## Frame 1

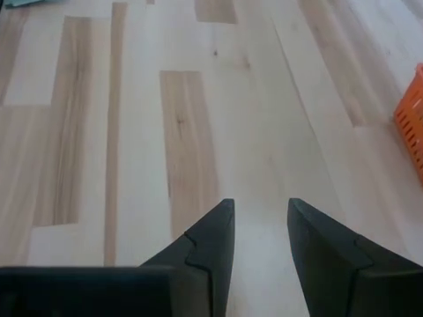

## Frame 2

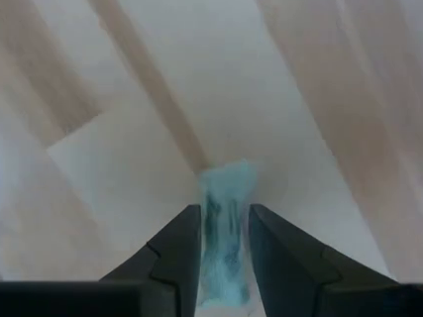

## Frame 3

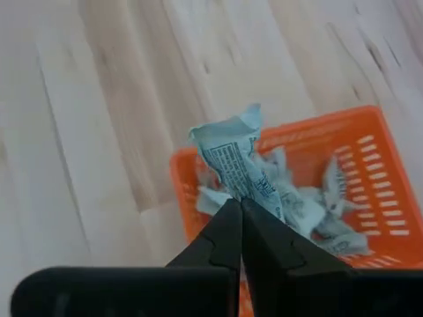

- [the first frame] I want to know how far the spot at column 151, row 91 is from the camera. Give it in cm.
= 26.0
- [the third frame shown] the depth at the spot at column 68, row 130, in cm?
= 24.0
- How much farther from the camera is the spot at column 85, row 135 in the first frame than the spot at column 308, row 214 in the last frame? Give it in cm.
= 3.4
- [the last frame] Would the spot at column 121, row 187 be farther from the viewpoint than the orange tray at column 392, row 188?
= Yes
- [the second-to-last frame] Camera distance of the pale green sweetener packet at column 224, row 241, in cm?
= 12.0
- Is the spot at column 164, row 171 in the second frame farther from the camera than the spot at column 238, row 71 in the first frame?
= No
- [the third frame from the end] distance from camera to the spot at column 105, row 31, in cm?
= 29.1
